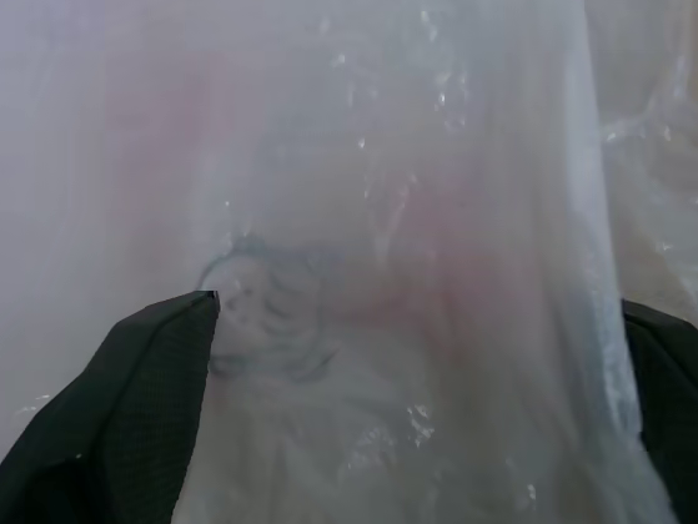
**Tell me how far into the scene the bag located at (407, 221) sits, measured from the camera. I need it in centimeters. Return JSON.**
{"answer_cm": 10.3}

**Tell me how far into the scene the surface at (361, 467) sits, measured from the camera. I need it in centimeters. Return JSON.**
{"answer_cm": 9.7}

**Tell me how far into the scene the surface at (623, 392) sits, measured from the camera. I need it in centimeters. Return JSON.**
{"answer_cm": 7.8}

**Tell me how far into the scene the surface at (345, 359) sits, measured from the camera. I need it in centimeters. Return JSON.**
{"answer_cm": 10.4}

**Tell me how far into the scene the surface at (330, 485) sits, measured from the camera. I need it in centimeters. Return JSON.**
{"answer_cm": 9.7}

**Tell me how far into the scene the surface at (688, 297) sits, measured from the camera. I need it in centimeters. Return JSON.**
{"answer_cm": 9.2}

